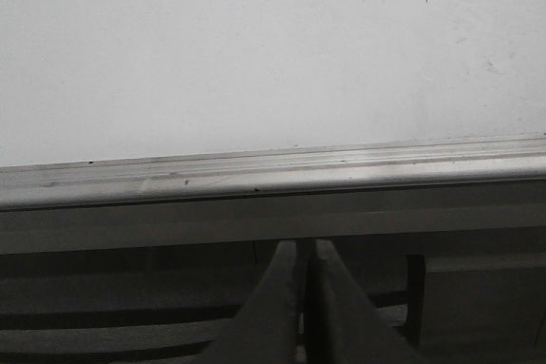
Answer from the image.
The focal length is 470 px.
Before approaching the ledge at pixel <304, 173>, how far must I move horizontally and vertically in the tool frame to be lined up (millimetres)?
right 2 mm and down 21 mm
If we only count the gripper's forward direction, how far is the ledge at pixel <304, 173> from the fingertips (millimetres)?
about 108 mm
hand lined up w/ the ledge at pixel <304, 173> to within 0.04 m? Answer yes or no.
yes
